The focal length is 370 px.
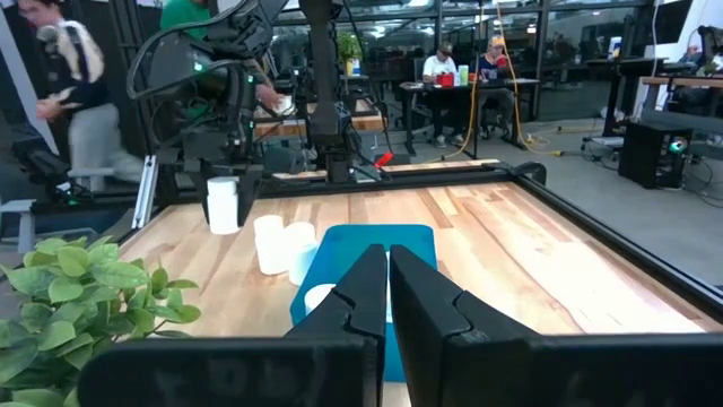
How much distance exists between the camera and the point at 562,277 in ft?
1.451

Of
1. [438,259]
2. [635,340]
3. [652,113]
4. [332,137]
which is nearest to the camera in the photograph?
[635,340]

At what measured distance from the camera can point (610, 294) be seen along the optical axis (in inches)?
15.93

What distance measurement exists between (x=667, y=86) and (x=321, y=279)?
3923mm

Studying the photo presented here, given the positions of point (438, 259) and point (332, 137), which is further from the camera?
point (332, 137)

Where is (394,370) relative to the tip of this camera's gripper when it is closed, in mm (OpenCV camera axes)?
(18, 116, 183)

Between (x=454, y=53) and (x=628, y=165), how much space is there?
2.105 meters

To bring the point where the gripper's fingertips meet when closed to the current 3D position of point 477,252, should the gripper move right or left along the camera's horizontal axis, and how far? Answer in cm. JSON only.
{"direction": "right", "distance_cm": 15.4}

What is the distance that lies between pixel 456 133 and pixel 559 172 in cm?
106.4

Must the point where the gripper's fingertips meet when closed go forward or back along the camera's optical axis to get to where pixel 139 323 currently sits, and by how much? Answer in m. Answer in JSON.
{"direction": "forward", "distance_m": 0.109}

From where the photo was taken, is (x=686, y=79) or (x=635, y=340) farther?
(x=686, y=79)

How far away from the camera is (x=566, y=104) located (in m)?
4.564

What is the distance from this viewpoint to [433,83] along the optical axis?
142.89 inches

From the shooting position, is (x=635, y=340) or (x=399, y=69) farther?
(x=399, y=69)

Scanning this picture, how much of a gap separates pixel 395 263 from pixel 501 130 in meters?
4.604

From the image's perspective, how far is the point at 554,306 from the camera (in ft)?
1.285

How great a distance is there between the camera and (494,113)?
3953 mm

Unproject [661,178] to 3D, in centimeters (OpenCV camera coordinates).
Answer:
(244.7, -18.6, 293.9)

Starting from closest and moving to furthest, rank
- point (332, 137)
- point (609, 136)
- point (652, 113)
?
point (332, 137) < point (652, 113) < point (609, 136)

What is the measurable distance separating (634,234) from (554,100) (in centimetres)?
277.5

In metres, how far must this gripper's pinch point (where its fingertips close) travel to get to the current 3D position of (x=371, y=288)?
0.034

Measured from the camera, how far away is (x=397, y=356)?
11.25 inches

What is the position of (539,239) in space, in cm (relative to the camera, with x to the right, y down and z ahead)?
(26.3, 5.5, 53.4)

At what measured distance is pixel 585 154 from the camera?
380.7cm

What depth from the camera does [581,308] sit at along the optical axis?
38.7cm

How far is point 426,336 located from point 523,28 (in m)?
4.996

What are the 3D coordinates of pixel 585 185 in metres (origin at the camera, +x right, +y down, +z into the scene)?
(1.921, -0.129, 3.089)
